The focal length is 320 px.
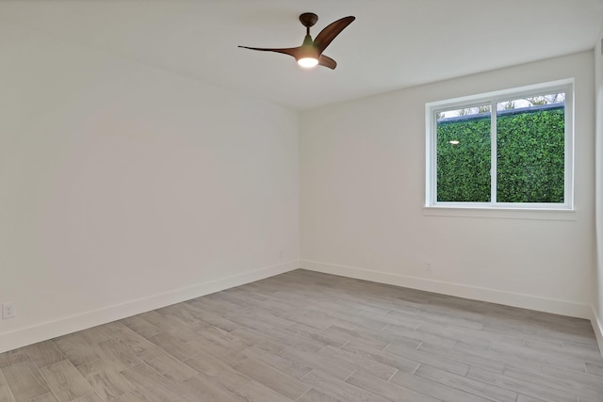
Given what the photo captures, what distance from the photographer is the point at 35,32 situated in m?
2.57

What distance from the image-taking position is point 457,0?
7.21ft

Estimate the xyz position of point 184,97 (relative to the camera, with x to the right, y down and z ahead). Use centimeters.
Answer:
(-130, -115, 359)

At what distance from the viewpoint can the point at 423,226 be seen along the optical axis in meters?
3.95

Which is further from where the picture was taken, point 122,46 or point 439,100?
point 439,100

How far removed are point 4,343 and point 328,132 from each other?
4.12m

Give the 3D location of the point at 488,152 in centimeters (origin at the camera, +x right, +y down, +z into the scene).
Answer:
(213, -55, 367)

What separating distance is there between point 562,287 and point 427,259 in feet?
4.19

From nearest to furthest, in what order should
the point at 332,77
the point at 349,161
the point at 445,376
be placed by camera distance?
1. the point at 445,376
2. the point at 332,77
3. the point at 349,161

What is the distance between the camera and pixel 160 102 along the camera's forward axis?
339cm

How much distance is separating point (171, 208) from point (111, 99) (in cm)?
119

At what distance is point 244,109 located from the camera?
425cm

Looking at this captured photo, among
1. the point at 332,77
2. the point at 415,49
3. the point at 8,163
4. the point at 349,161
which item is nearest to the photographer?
the point at 8,163

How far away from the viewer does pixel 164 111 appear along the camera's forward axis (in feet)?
11.2

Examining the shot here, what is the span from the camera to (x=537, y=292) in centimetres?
323

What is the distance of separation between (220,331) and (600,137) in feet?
11.4

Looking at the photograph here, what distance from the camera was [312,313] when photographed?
3.19m

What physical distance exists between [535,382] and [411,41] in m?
2.66

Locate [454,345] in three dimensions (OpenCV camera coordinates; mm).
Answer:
(1182, 1120, 2494)

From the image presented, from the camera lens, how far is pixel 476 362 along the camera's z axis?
2248 mm

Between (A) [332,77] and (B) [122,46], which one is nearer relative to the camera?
(B) [122,46]

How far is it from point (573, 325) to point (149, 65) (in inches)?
184

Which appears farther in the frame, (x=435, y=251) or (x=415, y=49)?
(x=435, y=251)
